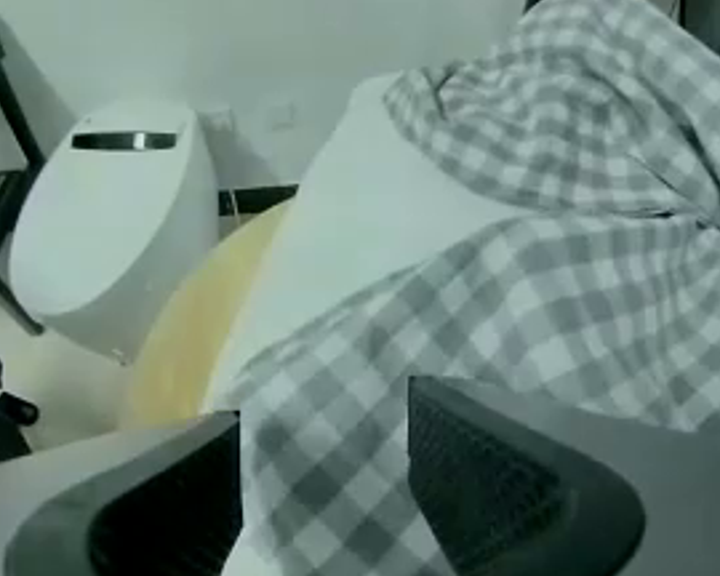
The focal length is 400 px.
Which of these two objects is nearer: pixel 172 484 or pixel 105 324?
pixel 172 484

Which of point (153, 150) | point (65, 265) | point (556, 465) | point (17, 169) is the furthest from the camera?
point (17, 169)

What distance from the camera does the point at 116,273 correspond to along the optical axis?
692mm

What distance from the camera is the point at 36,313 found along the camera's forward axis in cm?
65.0

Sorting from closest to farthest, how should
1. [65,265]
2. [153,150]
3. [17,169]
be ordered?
[65,265] < [153,150] < [17,169]

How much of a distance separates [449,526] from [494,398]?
33mm

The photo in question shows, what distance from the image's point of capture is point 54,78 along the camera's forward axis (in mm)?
834

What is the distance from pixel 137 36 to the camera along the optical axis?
805mm

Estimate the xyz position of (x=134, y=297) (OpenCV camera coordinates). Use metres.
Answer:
(-0.457, 0.034, 0.759)

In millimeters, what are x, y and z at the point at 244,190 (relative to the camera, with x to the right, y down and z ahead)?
(-397, -326, 1310)

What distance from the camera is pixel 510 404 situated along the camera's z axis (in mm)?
82

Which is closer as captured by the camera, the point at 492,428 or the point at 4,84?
the point at 492,428

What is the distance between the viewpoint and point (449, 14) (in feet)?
3.053

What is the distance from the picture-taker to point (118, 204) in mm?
763

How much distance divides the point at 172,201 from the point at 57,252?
0.266 meters

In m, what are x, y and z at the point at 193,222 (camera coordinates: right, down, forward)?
(-0.396, -0.146, 0.900)

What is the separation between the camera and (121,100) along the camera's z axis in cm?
93.7

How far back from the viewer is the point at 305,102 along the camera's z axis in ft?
3.560

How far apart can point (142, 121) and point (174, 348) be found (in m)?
0.794

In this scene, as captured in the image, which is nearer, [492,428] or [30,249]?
[492,428]

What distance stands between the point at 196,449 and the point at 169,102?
112.0 centimetres

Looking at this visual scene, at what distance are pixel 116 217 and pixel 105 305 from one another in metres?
0.190

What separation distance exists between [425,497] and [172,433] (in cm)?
6.4
